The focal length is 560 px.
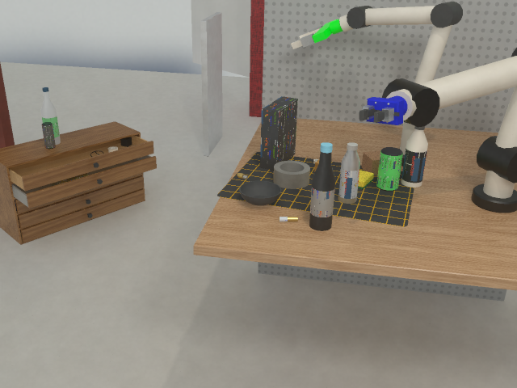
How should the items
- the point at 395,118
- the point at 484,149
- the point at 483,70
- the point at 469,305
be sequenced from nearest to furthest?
the point at 395,118
the point at 483,70
the point at 484,149
the point at 469,305

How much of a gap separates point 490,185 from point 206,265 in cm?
153.3

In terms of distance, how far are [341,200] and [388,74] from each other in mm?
809

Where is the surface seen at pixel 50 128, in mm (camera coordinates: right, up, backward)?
(-1079, 341, -2912)

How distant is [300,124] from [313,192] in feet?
2.91

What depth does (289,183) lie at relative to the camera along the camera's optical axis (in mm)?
1709

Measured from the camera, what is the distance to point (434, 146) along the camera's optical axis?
2081 millimetres

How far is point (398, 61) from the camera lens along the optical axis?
2192 mm

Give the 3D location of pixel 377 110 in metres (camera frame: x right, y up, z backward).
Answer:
(0.291, 0.204, -1.370)

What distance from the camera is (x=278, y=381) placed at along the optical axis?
6.805 feet

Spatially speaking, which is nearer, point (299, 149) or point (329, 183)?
point (329, 183)

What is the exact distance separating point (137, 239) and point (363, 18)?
1.71m

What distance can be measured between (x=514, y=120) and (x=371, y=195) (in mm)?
442

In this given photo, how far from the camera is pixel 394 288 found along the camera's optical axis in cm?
262.5

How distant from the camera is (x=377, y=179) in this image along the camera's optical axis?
1.73m

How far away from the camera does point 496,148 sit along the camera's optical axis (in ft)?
5.15

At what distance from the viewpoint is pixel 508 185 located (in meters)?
1.59

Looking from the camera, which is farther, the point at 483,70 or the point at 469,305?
the point at 469,305

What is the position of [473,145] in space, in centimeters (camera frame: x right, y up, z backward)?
(80.7, 18.3, -210.6)

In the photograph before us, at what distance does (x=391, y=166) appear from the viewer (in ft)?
5.50

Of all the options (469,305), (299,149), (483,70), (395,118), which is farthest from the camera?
(469,305)

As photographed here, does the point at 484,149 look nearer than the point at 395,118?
No

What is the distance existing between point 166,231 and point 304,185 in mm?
1509
